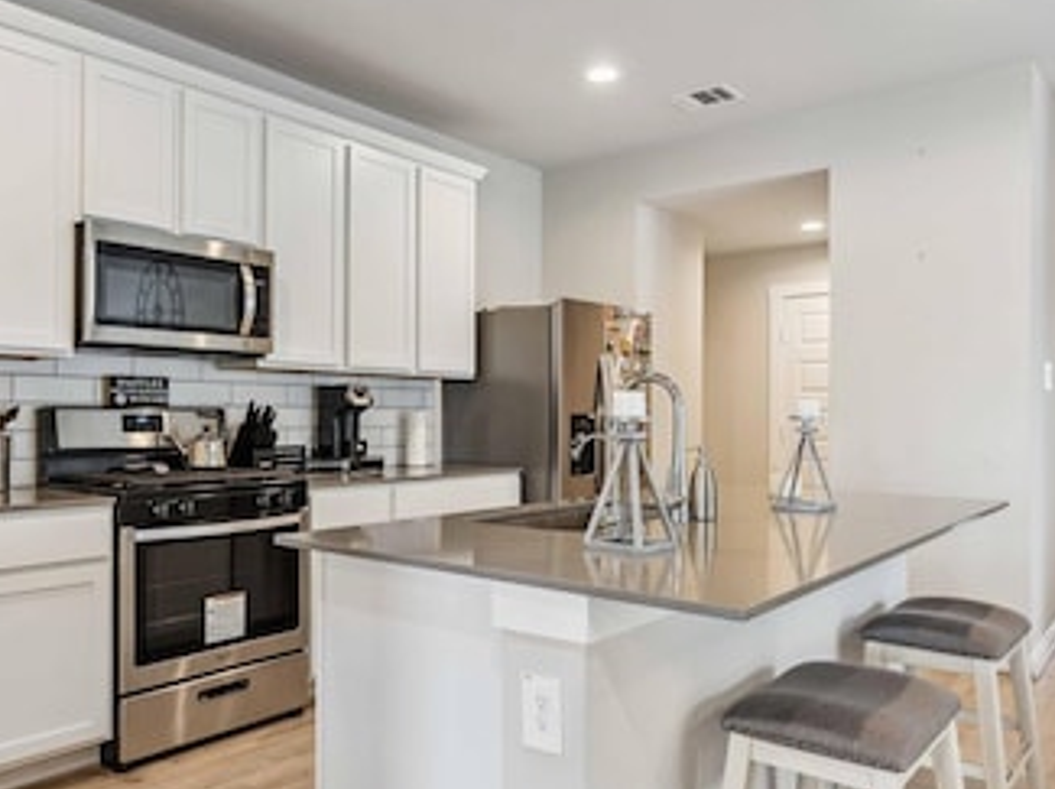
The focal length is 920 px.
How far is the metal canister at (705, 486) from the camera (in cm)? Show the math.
Endpoints: (703, 448), (703, 523)
True span ≈ 18.8 cm
Span in pixels = 523 - 448 = 75 px
Depth = focal length * true span / span in pixels = 920 * 18.8 / 75 = 230.6 cm
